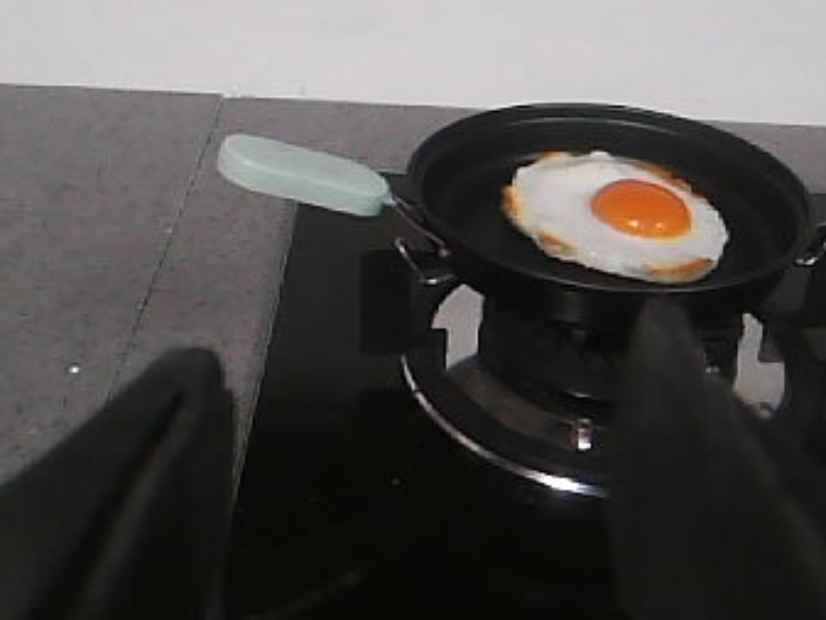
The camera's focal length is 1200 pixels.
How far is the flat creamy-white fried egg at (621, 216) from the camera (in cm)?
49.7
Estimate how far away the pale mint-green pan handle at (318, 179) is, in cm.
43.4
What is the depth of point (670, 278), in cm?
45.4
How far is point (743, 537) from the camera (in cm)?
9.2
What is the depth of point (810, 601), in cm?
7.9
